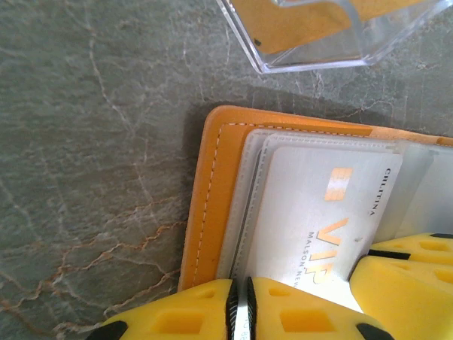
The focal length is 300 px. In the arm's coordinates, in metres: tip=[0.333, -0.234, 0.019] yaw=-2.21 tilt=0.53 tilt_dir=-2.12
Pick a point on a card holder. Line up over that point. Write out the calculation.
Card holder: at (198, 226)
Where the gripper would land: (240, 290)
Offset right in the image ≈ -0.011 m
Offset up in the image ≈ 0.027 m
Image right, in the arm's axes = (cos(yaw), sin(yaw)) = (cos(-2.21), sin(-2.21)) = (-0.597, -0.803)
Image up, in the arm's axes = (-sin(yaw), cos(yaw)) = (0.803, -0.597)
Move = offset right × image right + offset up × image up = -0.011 × (-0.597, -0.803) + 0.027 × (0.803, -0.597) = (0.028, -0.007) m
New position = tip + move = (0.333, -0.234) + (0.028, -0.007) = (0.361, -0.241) m
Length of the move = √(0.028² + (-0.007)²) = 0.029 m
Already lined up (within 0.02 m)? 0.029 ≥ 0.02, so no
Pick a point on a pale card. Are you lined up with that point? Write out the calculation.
Pale card: at (316, 218)
Where the gripper would land: (240, 290)
Offset right in the image ≈ 0.025 m
Offset up in the image ≈ 0.021 m
Image right, in the arm's axes = (cos(yaw), sin(yaw)) = (cos(-2.21), sin(-2.21)) = (-0.597, -0.803)
Image up, in the arm's axes = (-sin(yaw), cos(yaw)) = (0.803, -0.597)
Move = offset right × image right + offset up × image up = 0.025 × (-0.597, -0.803) + 0.021 × (0.803, -0.597) = (0.002, -0.033) m
New position = tip + move = (0.333, -0.234) + (0.002, -0.033) = (0.335, -0.267) m
Length of the move = √(0.002² + (-0.033)²) = 0.033 m
Lined up (within 0.02 m)? 0.033 ≥ 0.02, so no
